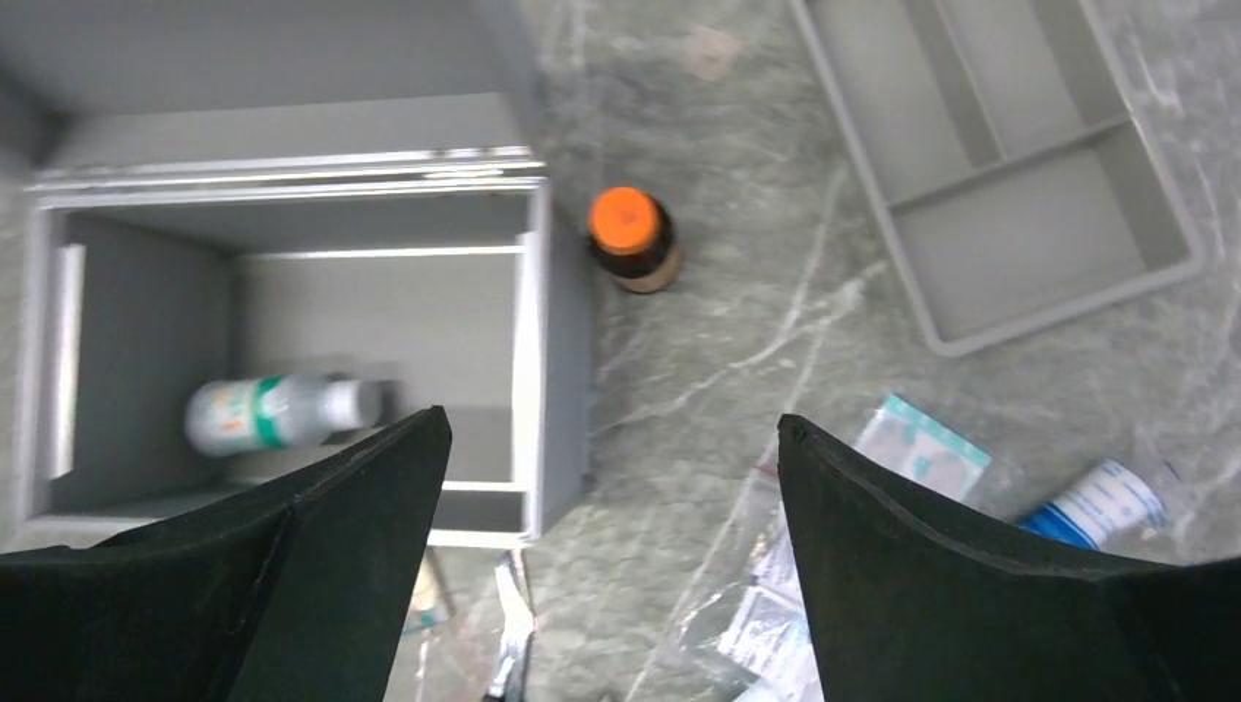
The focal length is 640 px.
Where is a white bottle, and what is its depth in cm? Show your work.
Pixel: (281, 410)
Opposite edges: (184, 422), (379, 401)
Span in the image = √((379 - 184)² + (422 - 401)²) = 196 px
Real span ≈ 11.1 cm
Depth = focal length × real span / span in the image = 640 × 11.1 / 196 = 36.2 cm
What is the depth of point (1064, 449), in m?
0.35
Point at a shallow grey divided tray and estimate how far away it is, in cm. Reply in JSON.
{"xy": [1036, 227], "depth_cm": 36.0}
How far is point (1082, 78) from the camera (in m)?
0.35
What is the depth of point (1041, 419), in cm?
35.4
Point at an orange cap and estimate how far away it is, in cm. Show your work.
Pixel: (622, 212)
Opposite edges: (624, 187), (624, 255)
Span in the image = 255 - 187 = 68 px
Real span ≈ 3.1 cm
Depth = focal length × real span / span in the image = 640 × 3.1 / 68 = 29.2 cm
